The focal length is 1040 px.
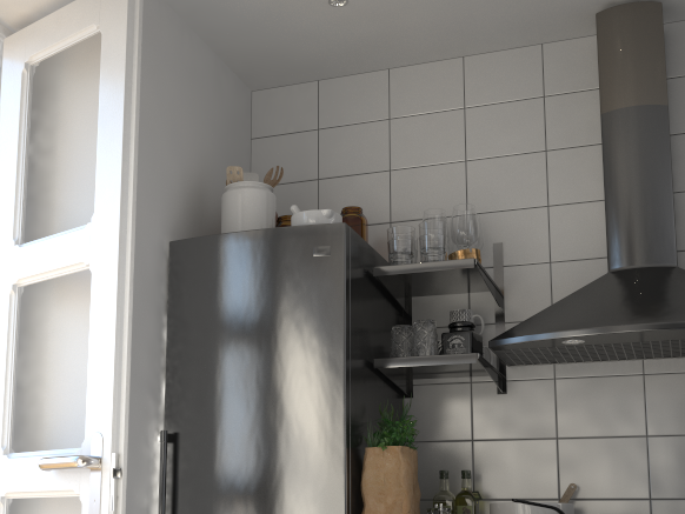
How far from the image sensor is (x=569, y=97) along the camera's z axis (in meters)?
3.63

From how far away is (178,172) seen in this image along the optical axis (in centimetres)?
334

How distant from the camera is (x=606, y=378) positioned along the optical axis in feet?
11.0

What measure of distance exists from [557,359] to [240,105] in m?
1.49

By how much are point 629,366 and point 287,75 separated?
1595mm

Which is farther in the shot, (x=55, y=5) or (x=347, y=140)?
(x=347, y=140)

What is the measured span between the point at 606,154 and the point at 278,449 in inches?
54.0

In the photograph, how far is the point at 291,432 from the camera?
291cm

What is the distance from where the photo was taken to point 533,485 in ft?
10.9

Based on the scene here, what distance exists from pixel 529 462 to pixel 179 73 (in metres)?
1.69

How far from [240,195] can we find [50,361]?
840mm

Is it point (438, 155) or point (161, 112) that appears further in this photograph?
point (438, 155)

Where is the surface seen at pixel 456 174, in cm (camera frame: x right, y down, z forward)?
(39, -28, 368)

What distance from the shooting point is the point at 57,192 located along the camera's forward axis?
292cm

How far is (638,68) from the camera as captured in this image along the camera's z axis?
11.0ft

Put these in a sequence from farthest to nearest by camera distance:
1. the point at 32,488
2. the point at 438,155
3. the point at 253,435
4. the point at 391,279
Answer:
the point at 438,155, the point at 391,279, the point at 253,435, the point at 32,488

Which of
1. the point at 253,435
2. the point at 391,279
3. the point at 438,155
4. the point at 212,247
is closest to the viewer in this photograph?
the point at 253,435

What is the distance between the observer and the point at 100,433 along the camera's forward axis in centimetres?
240

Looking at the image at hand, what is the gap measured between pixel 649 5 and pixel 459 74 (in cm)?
67

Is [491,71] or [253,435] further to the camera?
[491,71]

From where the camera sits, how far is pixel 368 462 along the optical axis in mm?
2926

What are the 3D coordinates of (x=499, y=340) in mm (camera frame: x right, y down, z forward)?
(459, 247, 3101)

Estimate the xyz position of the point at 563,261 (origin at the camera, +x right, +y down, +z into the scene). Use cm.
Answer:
(72, 2, 349)
